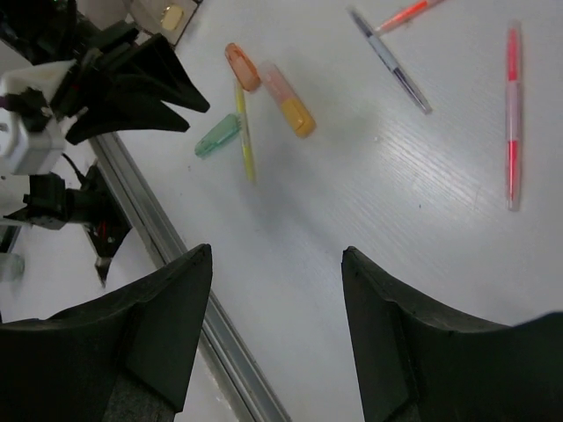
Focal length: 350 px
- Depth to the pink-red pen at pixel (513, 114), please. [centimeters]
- roughly 26.9 centimeters
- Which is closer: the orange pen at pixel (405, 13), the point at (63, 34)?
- the point at (63, 34)
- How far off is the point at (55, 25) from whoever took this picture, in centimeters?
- roughly 25.4 centimeters
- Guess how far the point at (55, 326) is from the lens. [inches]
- roughly 2.4 inches
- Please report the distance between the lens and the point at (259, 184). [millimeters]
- roughly 425 millimeters
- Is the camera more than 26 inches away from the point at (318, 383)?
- no
